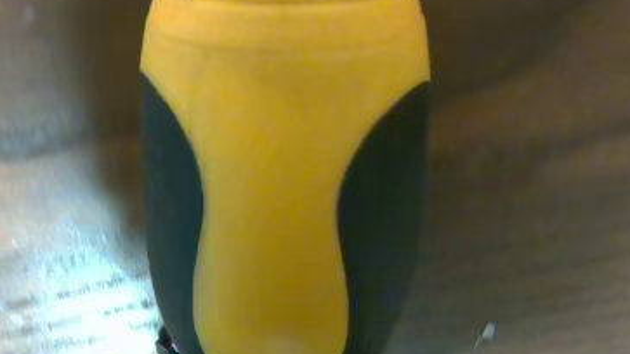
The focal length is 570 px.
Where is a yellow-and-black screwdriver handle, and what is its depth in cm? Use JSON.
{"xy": [285, 63], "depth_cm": 5.7}
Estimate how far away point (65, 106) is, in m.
0.076
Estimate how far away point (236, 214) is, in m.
0.061
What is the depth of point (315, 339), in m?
0.065
